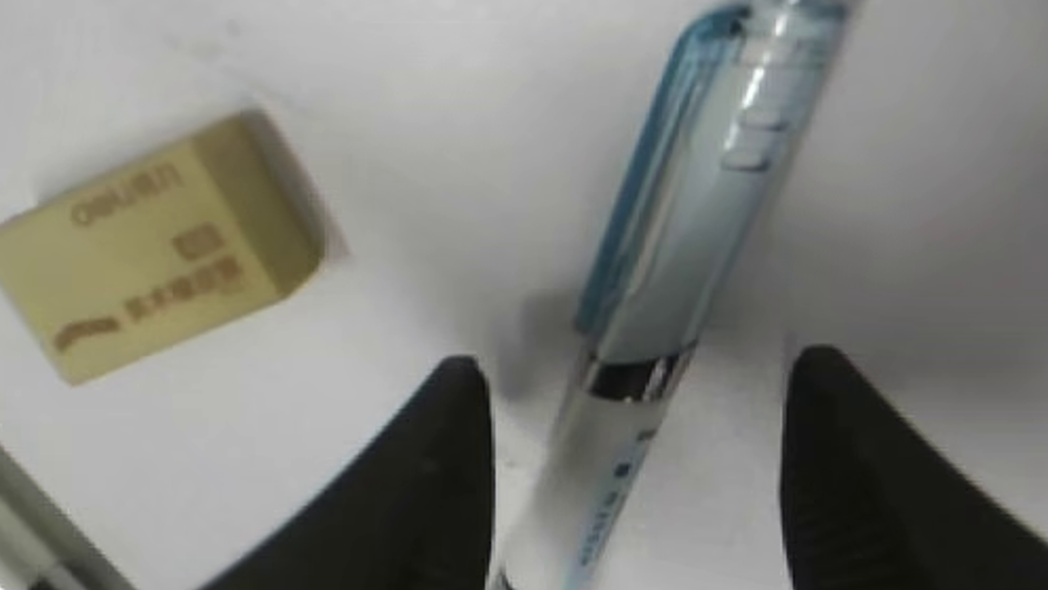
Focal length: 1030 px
Q1. how long is the yellow eraser block at pixel (188,239)
A1. Around 3.2 centimeters.

Q2. What's the grasp width for the yellow eraser block at pixel (188,239)?
A2. Around 2.0 centimeters.

